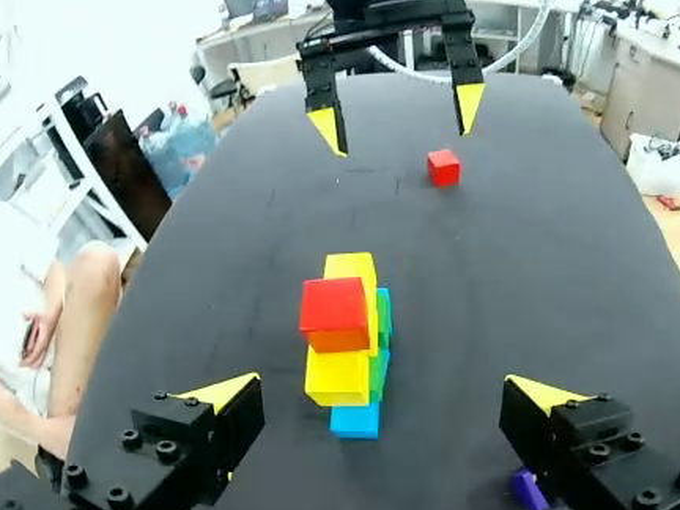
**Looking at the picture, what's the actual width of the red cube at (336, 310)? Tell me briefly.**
It measures about 3.3 cm.

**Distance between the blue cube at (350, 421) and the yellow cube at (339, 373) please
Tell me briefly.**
Straight line: 6.3 cm.

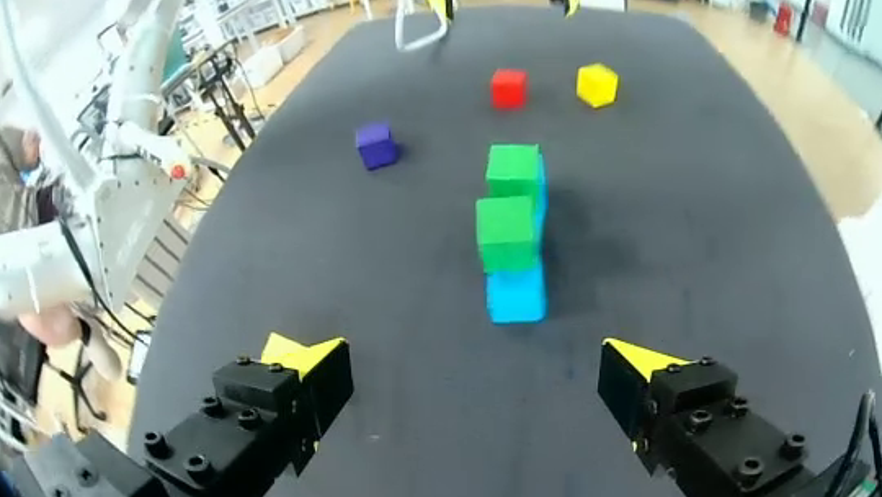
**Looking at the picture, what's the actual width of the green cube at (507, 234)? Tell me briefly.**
It measures about 3.0 cm.

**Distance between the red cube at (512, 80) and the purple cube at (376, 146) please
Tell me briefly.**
Straight line: 14.6 cm.

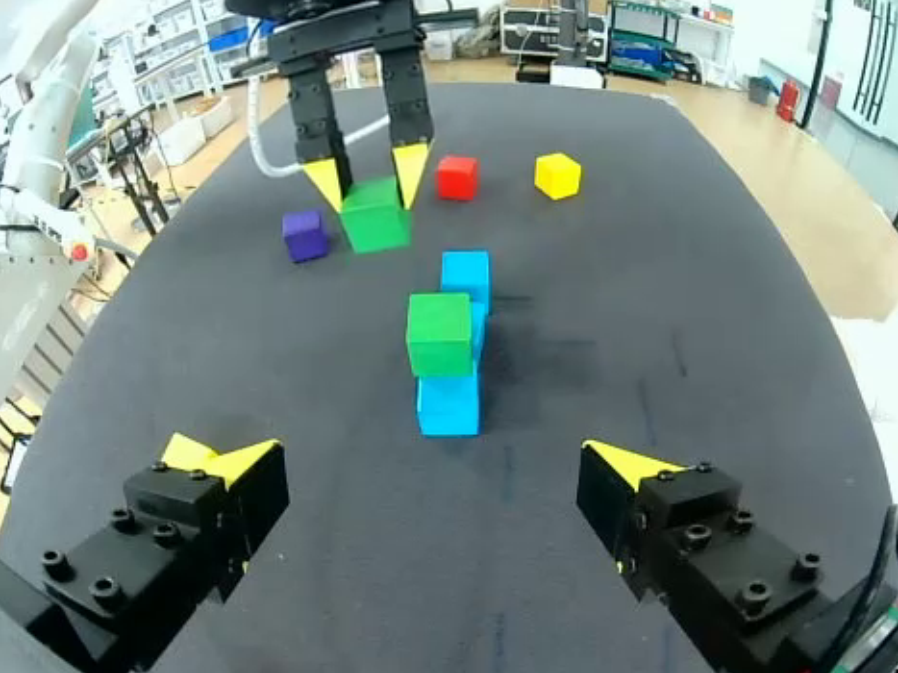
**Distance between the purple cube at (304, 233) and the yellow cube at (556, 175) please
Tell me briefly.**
Straight line: 22.1 cm.

